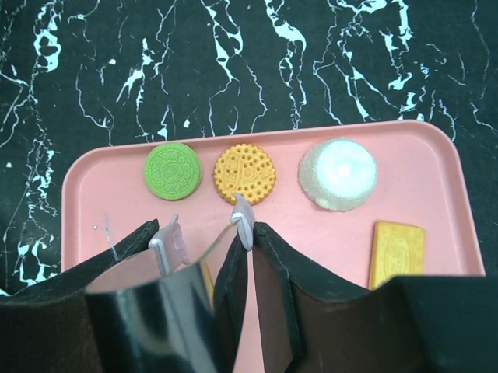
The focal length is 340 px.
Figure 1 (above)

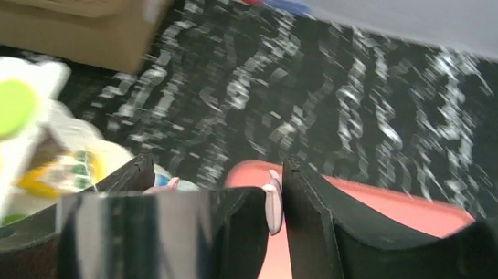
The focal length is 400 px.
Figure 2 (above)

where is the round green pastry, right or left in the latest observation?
Left
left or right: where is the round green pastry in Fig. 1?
Left
